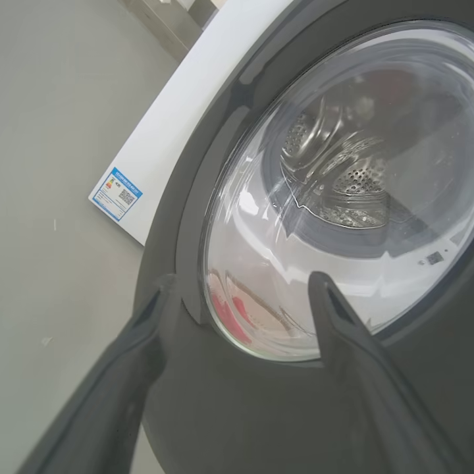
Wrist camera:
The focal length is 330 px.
the blue label breadth - 7.6 cm
the blue label z distance from camera - 66.4 cm
